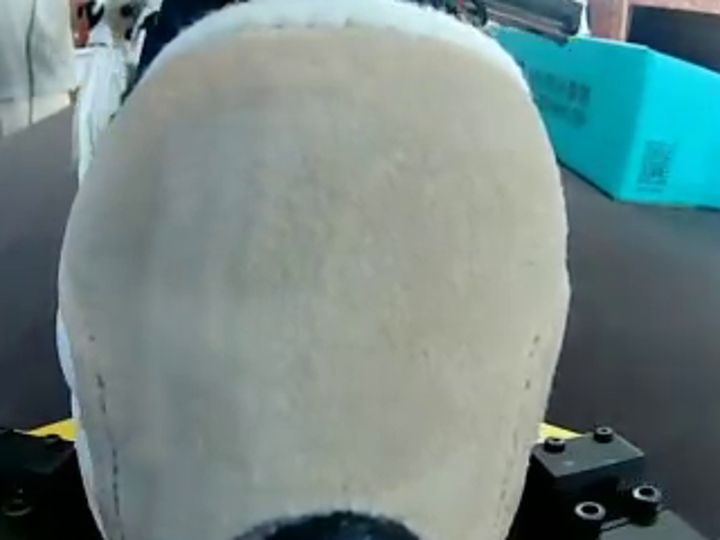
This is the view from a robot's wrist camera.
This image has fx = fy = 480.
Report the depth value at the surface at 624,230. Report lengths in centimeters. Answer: That's 32.8 cm.
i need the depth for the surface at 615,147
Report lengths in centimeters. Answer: The surface at 615,147 sits about 38.4 cm away.
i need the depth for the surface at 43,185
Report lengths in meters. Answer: Roughly 0.311 m from the viewpoint.
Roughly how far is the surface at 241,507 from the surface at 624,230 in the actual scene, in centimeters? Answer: Straight line: 35.9 cm.
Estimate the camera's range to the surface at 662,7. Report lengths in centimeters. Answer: Somewhere near 437.9 cm.
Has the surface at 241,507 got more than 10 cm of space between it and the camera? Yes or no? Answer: no
